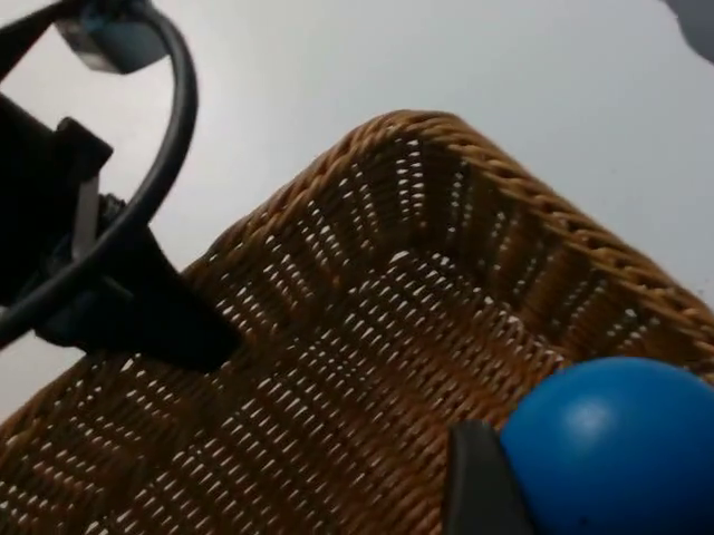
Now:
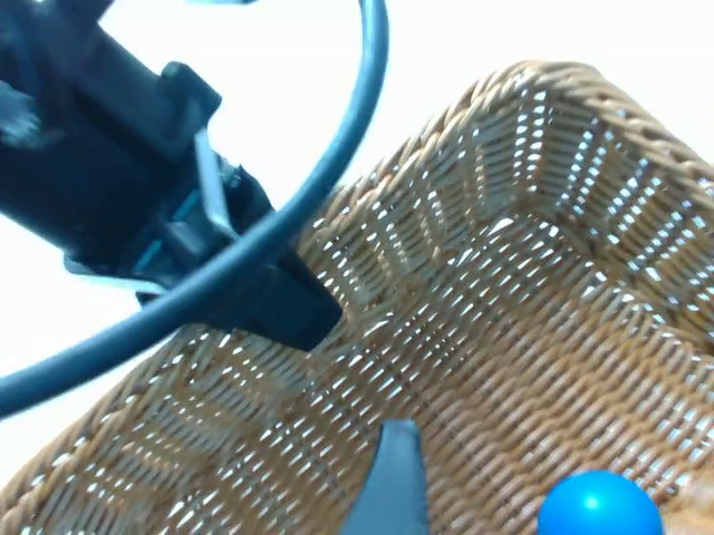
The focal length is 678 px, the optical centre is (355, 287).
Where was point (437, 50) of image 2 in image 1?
[353, 79]
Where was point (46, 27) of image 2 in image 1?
out of view
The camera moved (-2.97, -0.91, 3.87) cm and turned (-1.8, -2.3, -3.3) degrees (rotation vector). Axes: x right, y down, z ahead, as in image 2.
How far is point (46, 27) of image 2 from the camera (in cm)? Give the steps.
Match in image 1: out of view, so can't triangulate
Depth by eye ~ 16.3 cm
